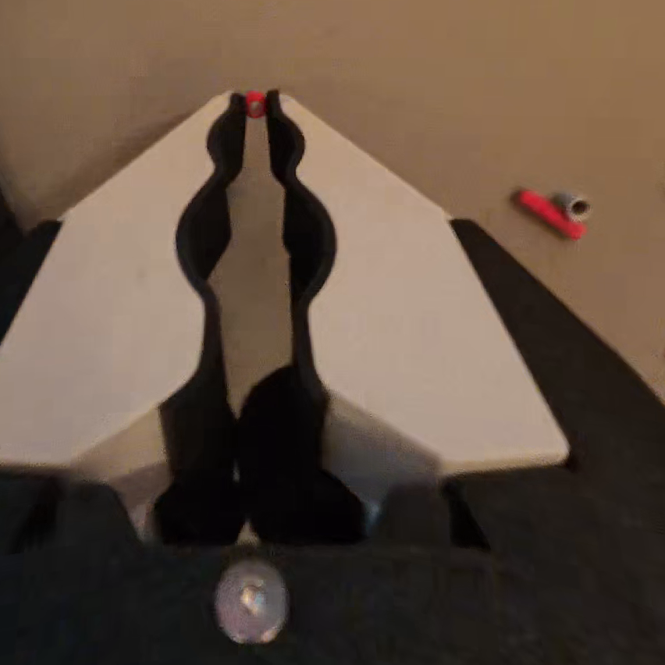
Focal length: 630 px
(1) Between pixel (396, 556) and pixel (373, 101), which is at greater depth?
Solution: pixel (373, 101)
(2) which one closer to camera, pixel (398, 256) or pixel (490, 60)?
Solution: pixel (398, 256)
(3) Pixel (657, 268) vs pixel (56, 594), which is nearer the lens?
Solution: pixel (56, 594)
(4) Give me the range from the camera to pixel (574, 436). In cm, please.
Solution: around 7.4 cm
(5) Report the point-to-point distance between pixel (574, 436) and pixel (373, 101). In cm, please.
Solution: around 12.1 cm
